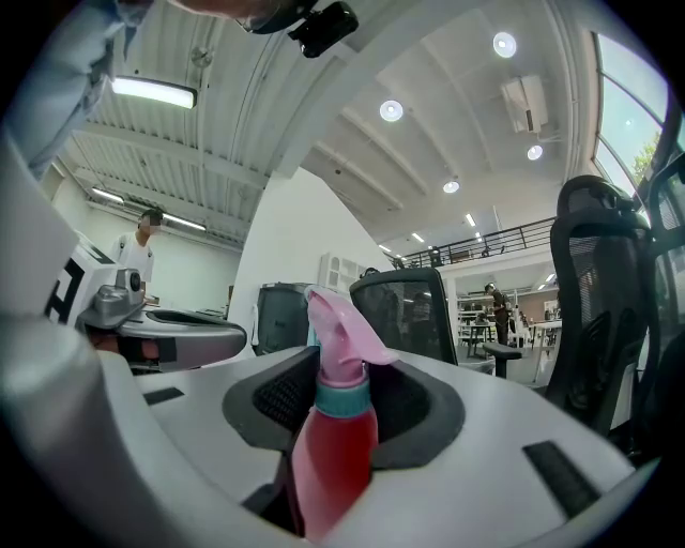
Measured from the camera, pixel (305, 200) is 9.6 ft away.
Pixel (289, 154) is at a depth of 4.8 ft.
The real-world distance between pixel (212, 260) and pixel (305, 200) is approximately 10.7 ft.
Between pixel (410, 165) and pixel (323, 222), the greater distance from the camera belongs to pixel (410, 165).
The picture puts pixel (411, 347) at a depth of 1.7 ft.
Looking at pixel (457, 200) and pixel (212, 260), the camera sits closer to pixel (212, 260).
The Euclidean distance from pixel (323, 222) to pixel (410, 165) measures 13.2 ft.
